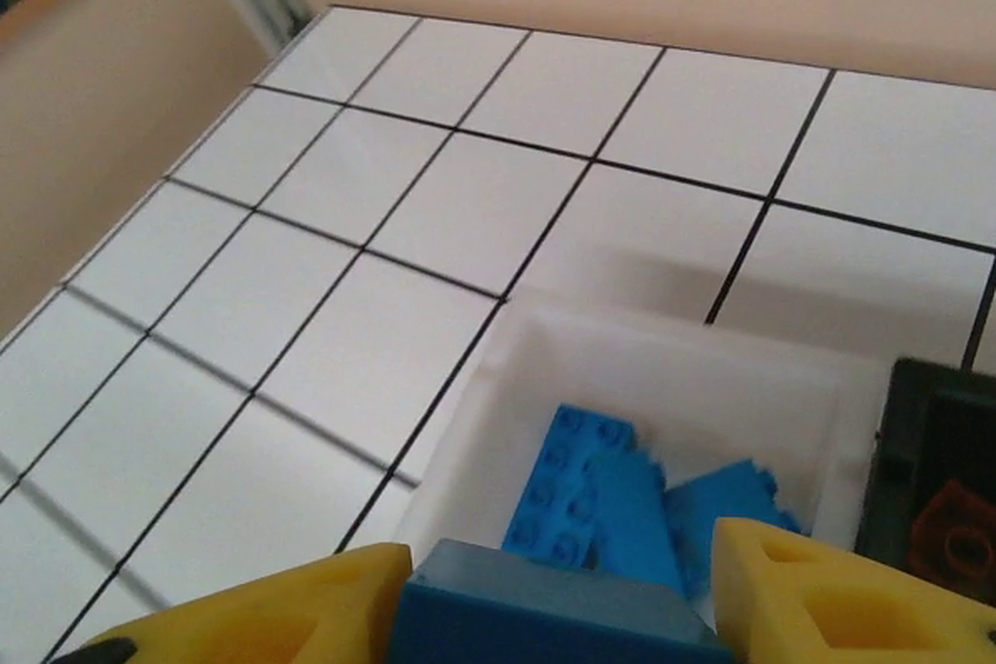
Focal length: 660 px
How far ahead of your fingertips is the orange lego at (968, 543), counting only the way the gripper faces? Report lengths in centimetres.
8.2
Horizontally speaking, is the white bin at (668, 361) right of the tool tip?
Yes.
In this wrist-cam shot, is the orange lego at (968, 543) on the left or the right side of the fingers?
right
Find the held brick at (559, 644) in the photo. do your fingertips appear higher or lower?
Higher.
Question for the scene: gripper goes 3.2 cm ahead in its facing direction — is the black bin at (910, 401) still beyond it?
Yes.
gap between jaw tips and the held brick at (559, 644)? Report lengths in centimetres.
2.3
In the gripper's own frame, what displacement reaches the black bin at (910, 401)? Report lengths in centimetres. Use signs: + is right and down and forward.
(+9.8, +2.4, +7.9)
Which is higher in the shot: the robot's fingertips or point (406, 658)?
The robot's fingertips.
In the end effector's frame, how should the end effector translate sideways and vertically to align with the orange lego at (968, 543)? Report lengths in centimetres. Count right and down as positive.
(+13.2, +7.8)
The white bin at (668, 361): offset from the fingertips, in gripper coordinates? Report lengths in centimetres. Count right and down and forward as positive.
(+4.2, +3.5, +12.1)
